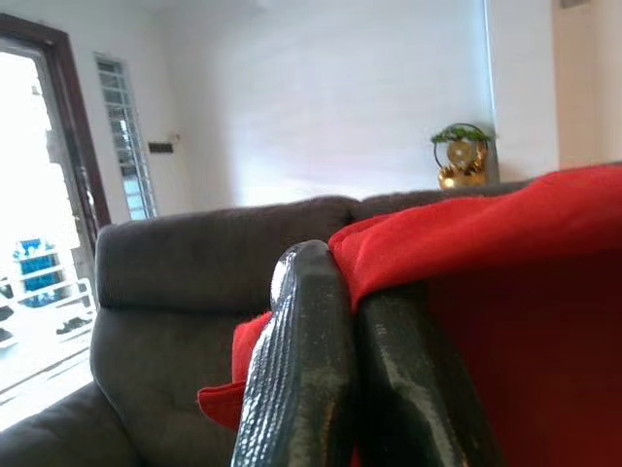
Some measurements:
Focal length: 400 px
Question: What's the z-distance of pixel (100, 285) from the camera?
Answer: Its depth is about 0.985m.

Question: From this vantage point, how far off is pixel (322, 278)?
Answer: Estimated at 0.067m.

Question: Would you say pixel (111, 272) or pixel (43, 441) is farther from the camera?
Answer: Farther: pixel (111, 272)

Question: Is the camera more than 0.6m away from pixel (257, 227)?
Answer: yep

Question: How far is pixel (141, 324) from where the picture was taken?
Answer: The depth is 0.901m.

Question: Find the distance between pixel (311, 218) and the camera.
Answer: 0.763m from the camera.

Question: What's the distance between pixel (257, 227) and pixel (141, 324)?
Answer: Roughly 0.376m.

